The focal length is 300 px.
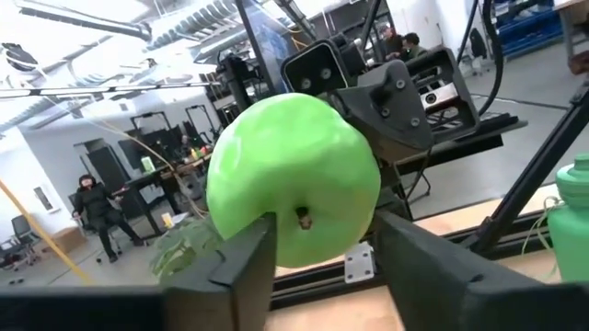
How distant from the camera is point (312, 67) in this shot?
9.12 inches

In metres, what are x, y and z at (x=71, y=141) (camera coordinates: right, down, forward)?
(-3.723, -0.451, 4.871)

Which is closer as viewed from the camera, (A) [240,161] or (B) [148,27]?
(A) [240,161]

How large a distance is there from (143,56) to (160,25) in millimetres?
843

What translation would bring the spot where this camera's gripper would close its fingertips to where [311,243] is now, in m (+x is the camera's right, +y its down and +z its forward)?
(-0.004, 0.011, 0.012)

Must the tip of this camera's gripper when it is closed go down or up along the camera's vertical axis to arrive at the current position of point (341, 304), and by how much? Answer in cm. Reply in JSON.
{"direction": "down", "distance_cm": 20.5}

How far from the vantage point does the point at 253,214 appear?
0.112 m

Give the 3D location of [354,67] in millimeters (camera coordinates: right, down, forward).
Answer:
(44, -77, 228)

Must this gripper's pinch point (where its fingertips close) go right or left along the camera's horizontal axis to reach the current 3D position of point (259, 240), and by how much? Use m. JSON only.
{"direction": "left", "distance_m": 0.020}

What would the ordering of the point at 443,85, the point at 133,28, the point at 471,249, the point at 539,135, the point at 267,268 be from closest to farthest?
1. the point at 267,268
2. the point at 443,85
3. the point at 471,249
4. the point at 539,135
5. the point at 133,28

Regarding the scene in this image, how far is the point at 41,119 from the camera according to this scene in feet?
15.553

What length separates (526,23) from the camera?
4.454m

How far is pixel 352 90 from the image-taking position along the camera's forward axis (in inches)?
5.69

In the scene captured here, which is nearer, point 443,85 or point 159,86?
point 443,85

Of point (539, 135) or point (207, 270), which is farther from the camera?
point (539, 135)

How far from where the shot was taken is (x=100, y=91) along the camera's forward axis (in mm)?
4826

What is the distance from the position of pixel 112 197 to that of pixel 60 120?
1877mm

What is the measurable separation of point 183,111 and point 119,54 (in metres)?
1.244

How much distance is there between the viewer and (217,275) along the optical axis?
0.062m

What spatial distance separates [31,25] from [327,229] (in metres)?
4.841

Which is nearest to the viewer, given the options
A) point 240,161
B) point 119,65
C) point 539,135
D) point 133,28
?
point 240,161

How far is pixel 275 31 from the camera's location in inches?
41.63

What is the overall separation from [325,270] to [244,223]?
0.483 metres

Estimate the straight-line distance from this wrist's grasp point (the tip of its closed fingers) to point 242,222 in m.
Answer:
0.031

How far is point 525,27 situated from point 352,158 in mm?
6008

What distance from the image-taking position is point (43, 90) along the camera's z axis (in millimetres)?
4401

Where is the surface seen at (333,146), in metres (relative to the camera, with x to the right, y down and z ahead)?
(0.013, -0.008, 0.108)
